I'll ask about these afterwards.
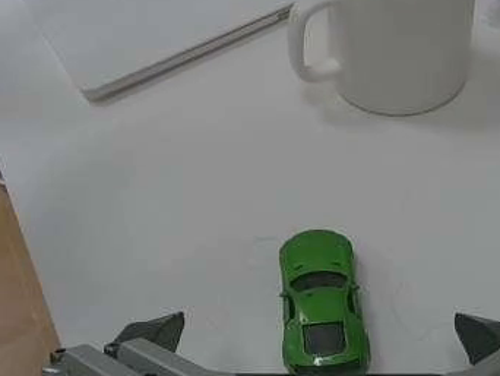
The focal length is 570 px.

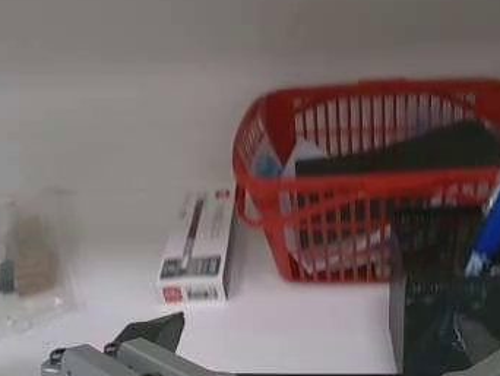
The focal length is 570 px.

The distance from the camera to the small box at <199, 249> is 51.1 cm.
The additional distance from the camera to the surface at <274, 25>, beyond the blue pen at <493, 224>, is 19.2 cm.
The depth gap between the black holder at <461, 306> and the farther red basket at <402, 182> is 6.3 cm.
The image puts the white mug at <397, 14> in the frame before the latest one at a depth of 31.3 cm.
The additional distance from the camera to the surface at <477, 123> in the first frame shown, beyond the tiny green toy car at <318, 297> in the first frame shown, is 9.1 cm.
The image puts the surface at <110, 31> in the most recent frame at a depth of 56.5 cm.
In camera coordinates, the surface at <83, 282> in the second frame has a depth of 53.1 cm.
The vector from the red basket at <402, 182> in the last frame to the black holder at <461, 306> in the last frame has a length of 9.8 cm.
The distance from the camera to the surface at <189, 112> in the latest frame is 60.0 cm.
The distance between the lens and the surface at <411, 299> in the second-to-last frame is 28.1 cm.
